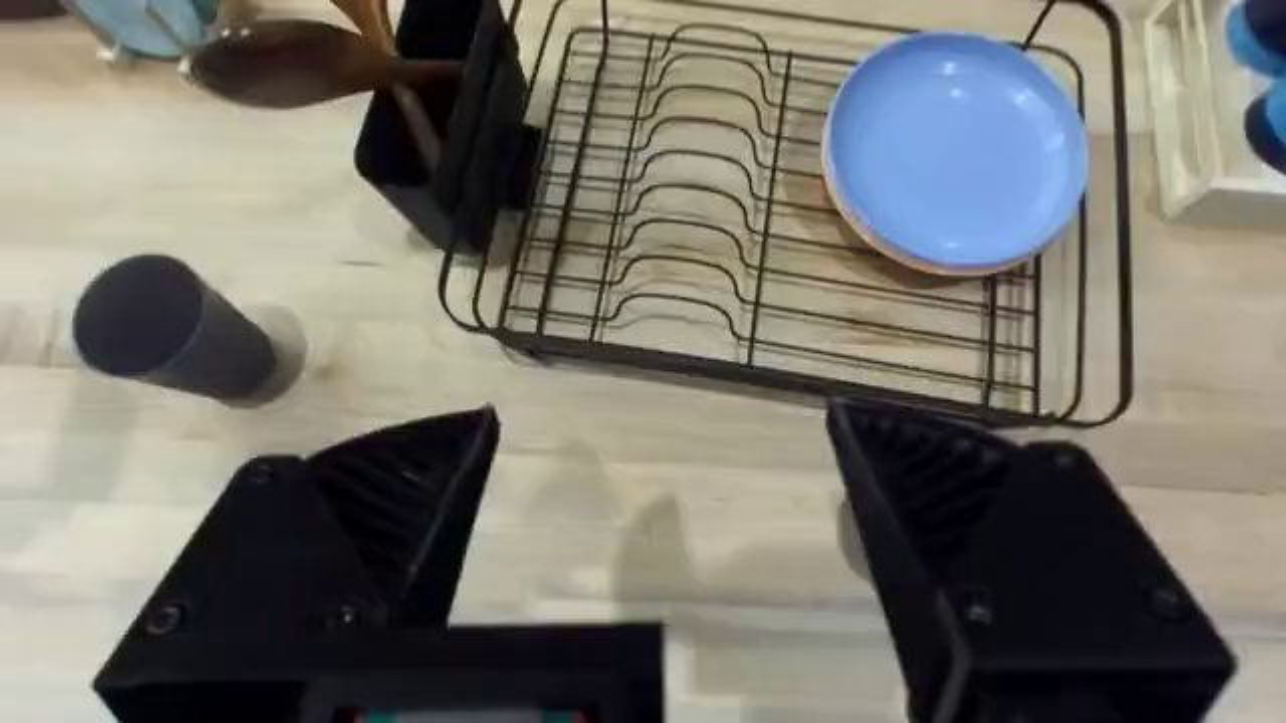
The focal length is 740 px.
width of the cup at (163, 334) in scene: 70 mm
